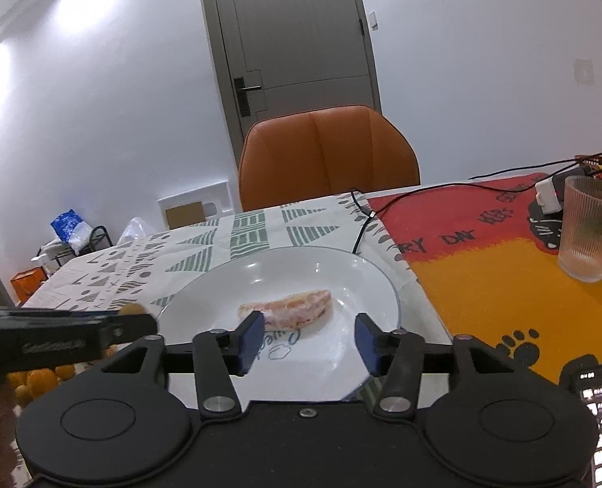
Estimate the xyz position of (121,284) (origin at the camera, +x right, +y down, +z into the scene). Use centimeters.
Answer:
(-27.2, 6.0, 39.1)

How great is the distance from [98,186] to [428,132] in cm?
192.9

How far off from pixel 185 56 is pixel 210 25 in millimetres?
231

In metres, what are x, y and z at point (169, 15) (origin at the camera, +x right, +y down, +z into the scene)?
(-0.768, -1.322, 1.222)

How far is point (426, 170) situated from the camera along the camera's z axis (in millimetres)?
1272

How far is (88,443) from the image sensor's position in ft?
0.117

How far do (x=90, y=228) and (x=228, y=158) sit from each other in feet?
3.521

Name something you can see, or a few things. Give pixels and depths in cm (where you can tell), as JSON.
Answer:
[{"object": "ribbed glass", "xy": [588, 234]}, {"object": "peeled citrus segment", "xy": [289, 311], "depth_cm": 24.6}]

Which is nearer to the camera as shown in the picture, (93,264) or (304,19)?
(93,264)

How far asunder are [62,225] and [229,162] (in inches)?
47.40

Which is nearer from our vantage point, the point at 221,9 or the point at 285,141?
the point at 285,141

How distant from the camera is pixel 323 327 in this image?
0.247 metres

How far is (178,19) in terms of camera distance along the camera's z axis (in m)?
1.246

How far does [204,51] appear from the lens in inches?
53.63

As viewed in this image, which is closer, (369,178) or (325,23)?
(369,178)

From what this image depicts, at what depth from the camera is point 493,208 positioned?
40.5cm

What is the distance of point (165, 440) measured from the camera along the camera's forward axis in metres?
0.042

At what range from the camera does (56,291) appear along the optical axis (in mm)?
416
